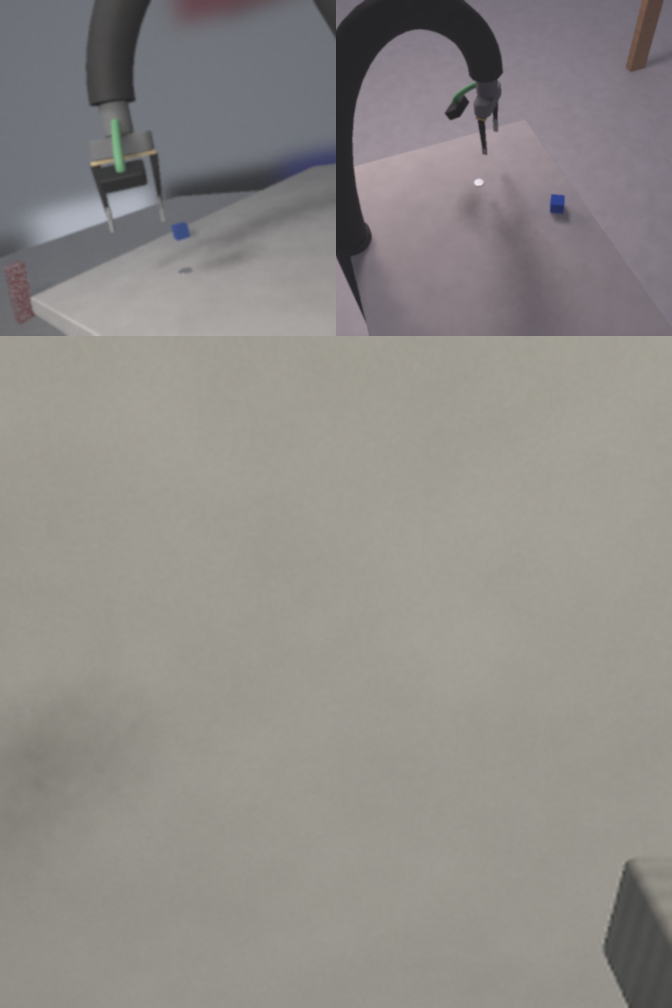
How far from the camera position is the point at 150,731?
19.9cm

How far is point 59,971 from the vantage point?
23.0cm

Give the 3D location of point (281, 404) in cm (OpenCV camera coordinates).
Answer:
(-0.9, -4.1, 17.0)

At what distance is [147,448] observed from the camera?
0.561ft

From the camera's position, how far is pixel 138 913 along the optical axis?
8.78 inches

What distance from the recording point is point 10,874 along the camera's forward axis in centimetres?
21.4

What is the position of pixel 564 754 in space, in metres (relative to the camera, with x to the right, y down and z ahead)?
(0.042, 0.016, 0.213)

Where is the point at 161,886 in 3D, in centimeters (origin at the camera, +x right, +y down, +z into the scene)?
(-3.5, 4.4, 22.0)

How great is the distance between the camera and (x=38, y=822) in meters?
0.207

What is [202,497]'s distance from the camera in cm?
17.7

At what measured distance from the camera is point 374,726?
0.671 feet

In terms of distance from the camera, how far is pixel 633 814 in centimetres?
22.3
